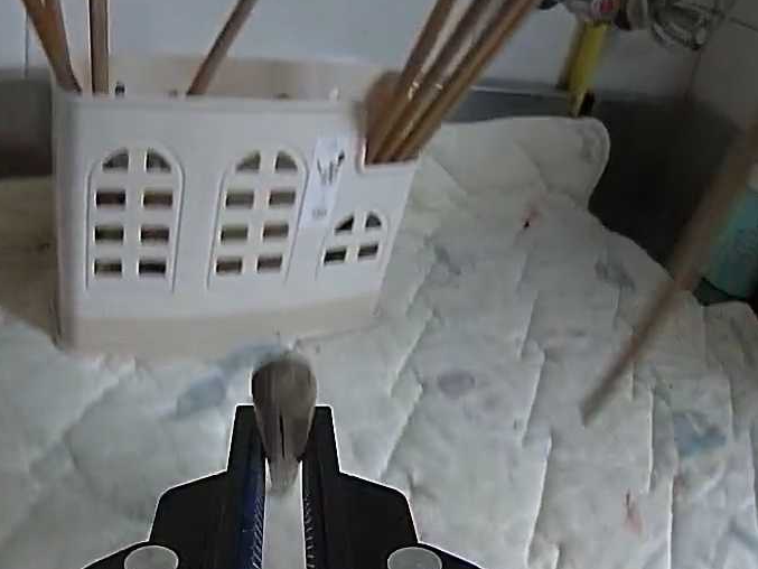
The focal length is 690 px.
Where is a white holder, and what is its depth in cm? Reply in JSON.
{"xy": [221, 218], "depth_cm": 33.4}
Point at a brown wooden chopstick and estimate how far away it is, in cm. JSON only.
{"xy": [28, 1], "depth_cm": 24.6}
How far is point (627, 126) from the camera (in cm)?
59.7
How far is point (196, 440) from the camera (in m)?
0.31
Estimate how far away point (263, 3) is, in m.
0.43
